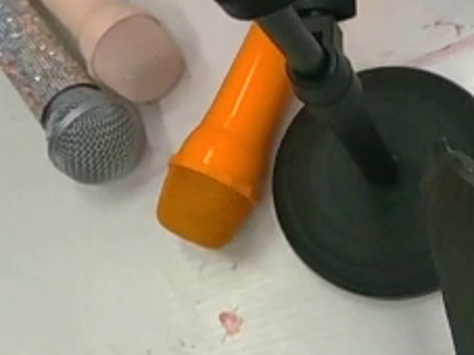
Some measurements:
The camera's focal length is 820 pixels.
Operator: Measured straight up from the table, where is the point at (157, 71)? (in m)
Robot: 0.021 meters
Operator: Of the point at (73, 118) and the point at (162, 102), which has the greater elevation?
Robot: the point at (73, 118)
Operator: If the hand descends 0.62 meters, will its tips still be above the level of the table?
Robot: no
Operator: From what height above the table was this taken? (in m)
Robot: 0.397 meters
